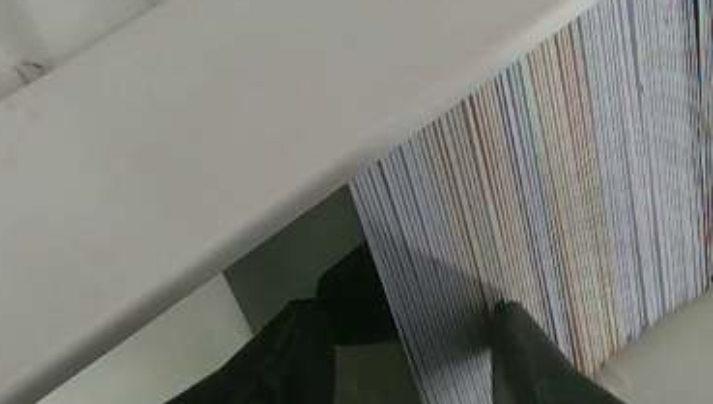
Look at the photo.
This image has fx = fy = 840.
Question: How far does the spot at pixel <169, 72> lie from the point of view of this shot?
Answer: Somewhere near 127 millimeters.

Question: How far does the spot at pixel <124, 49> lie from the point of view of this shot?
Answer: Somewhere near 142 millimeters.

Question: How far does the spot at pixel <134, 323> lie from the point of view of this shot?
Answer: Somewhere near 89 millimeters.

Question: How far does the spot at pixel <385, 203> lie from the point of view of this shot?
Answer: Somewhere near 125 millimeters.

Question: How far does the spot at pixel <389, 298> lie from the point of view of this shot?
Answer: Somewhere near 132 millimeters.

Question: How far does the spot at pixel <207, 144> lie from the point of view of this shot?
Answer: Somewhere near 106 millimeters.

